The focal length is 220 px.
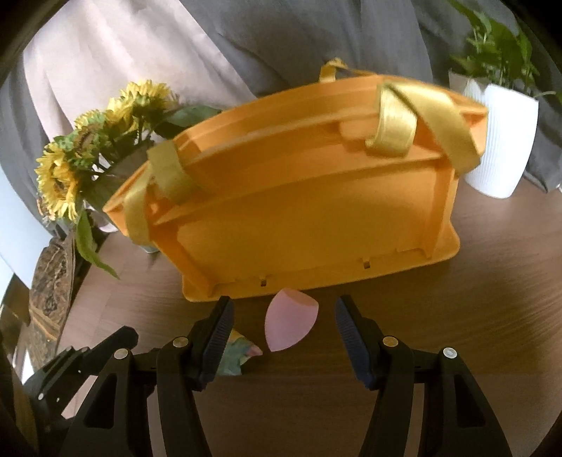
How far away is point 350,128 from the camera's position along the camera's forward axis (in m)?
0.09

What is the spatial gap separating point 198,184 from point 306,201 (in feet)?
0.21

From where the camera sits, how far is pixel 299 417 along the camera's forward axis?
11.8 cm

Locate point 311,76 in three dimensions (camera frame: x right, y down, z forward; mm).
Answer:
(40, -249, 257)

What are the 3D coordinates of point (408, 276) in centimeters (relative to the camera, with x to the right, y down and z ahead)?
(10.9, 3.1, 16.7)

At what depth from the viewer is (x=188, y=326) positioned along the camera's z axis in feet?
0.66

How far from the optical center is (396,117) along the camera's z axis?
2.95 inches

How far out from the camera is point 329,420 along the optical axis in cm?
11.0

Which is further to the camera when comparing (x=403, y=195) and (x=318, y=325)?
(x=318, y=325)

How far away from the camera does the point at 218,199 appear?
4.70 inches

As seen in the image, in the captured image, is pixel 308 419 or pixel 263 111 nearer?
pixel 308 419

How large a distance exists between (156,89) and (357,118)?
0.969ft

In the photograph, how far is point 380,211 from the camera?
13.7 cm

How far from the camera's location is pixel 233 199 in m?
0.13

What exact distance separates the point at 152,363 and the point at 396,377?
89mm

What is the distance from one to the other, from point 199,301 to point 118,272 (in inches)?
9.91

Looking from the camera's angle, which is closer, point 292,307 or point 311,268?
point 292,307

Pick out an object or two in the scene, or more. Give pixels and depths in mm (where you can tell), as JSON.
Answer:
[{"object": "orange felt organiser bag", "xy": [308, 218], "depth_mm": 143}, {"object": "sunflowers", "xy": [84, 154]}, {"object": "crumpled cloth", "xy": [239, 355], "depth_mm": 144}, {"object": "pink teardrop sponge", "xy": [286, 322], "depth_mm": 151}, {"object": "white pot", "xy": [501, 140]}, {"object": "tabletop", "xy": [473, 316]}]
